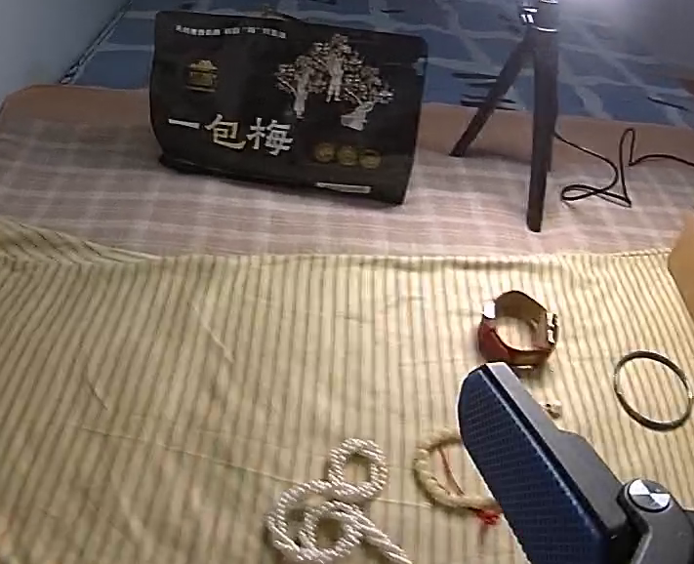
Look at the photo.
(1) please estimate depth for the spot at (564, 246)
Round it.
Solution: 21 in
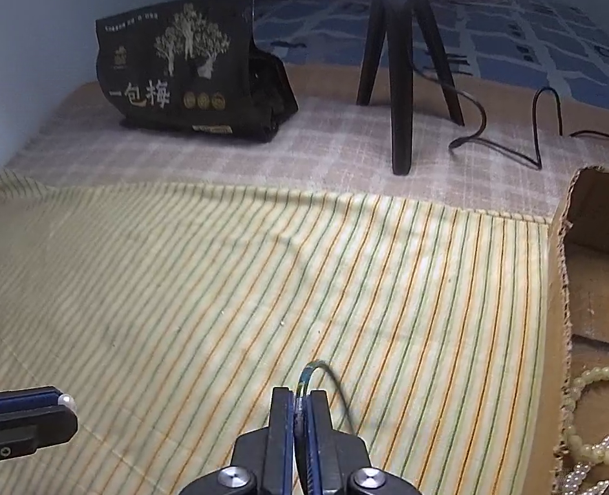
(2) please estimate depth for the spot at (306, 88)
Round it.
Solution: 18 in
